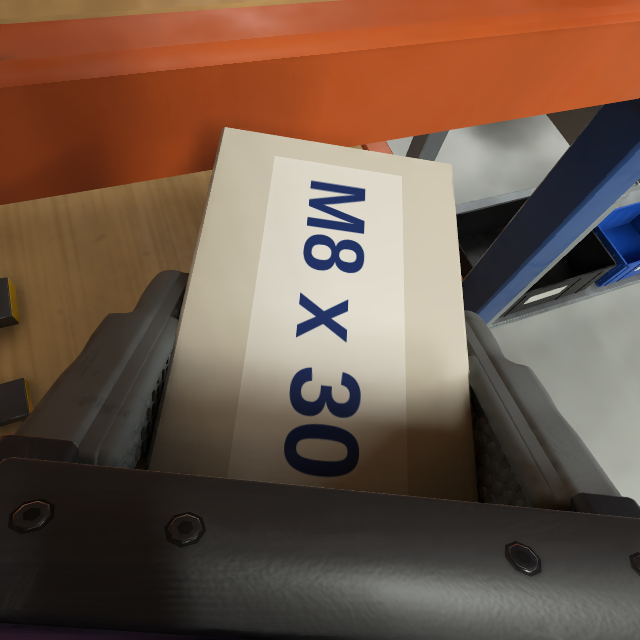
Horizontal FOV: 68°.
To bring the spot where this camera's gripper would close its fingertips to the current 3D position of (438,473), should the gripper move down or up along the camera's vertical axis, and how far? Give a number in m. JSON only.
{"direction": "down", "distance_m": 0.032}

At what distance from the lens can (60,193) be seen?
0.188 metres

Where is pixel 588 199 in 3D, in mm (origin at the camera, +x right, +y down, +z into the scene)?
(215, -97, 380)

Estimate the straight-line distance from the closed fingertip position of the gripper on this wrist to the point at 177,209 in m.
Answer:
0.515

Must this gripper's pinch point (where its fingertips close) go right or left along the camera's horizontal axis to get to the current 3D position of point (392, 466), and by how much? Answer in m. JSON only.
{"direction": "right", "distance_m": 0.017}

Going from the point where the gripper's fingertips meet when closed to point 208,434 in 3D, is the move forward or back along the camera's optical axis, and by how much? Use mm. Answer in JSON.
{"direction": "back", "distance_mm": 48}

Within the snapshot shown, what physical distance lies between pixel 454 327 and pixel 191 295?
6.9 centimetres

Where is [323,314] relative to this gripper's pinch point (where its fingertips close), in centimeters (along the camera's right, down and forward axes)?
(0.2, -0.4, -3.1)

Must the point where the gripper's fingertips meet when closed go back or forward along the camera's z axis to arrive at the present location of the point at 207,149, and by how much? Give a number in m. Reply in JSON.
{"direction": "forward", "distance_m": 0.042}

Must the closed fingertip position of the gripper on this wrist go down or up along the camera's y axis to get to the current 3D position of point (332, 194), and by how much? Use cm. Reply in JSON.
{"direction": "up", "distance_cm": 4.0}

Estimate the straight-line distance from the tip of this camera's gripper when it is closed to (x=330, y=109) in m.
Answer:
0.103

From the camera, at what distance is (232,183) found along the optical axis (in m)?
0.138

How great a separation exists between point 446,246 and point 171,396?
87mm

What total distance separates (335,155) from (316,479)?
9.8 cm

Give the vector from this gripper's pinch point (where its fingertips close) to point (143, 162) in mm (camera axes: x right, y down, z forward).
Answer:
(-70, -66, 36)

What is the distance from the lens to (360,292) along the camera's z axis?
0.127 metres

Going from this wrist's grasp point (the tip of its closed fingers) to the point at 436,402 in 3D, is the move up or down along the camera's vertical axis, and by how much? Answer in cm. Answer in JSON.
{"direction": "down", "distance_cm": 1.7}

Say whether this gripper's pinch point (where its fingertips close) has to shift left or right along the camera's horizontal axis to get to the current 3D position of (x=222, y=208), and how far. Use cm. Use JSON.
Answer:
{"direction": "left", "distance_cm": 2.7}

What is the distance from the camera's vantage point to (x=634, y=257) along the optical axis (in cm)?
107.3

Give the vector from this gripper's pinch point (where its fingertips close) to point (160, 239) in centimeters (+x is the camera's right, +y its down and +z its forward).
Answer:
(-19.7, -10.3, 43.5)
